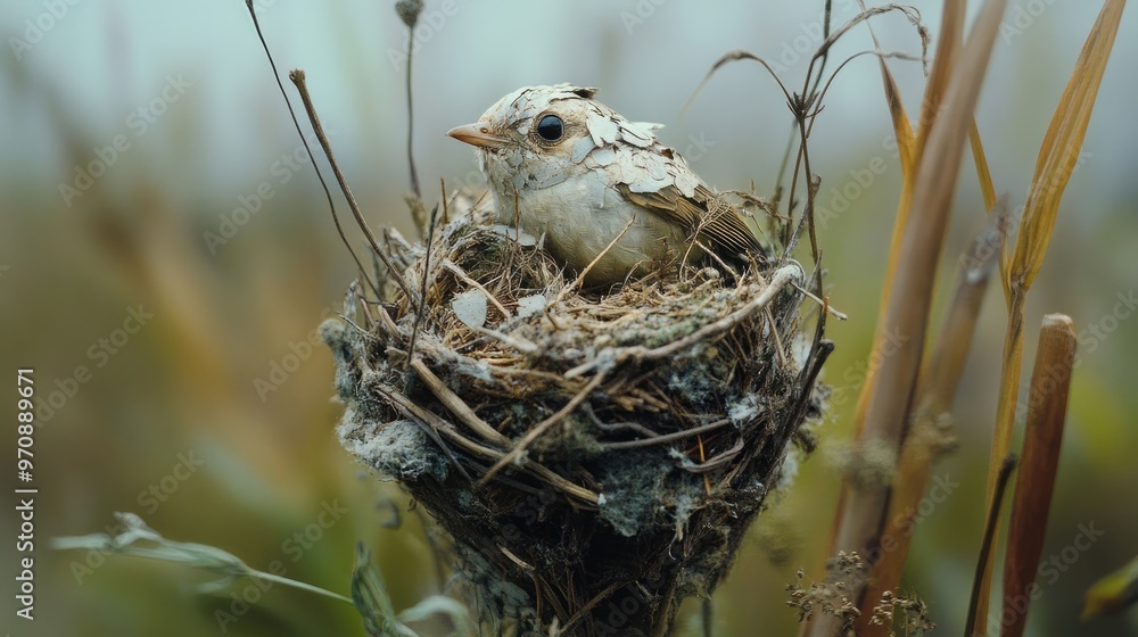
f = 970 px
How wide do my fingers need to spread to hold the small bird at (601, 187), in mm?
54 millimetres
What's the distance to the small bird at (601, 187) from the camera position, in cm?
32.7 centimetres
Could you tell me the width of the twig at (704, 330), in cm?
0.4 centimetres
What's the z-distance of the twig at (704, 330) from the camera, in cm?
25.8 centimetres
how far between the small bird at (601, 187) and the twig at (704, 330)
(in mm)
88 millimetres
